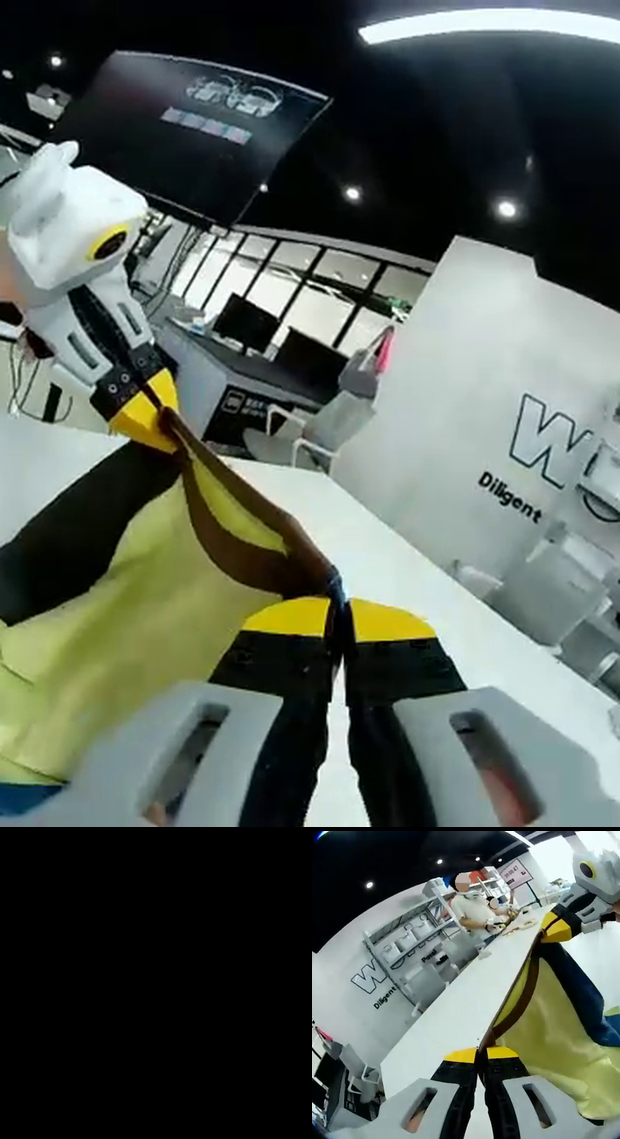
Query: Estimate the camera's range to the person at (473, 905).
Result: 126 centimetres
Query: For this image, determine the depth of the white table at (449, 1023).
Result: 61 centimetres
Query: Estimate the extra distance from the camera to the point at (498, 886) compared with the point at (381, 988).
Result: 135 centimetres
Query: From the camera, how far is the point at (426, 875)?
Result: 241 centimetres
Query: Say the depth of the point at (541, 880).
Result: 333 centimetres
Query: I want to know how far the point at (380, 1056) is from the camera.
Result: 187 centimetres
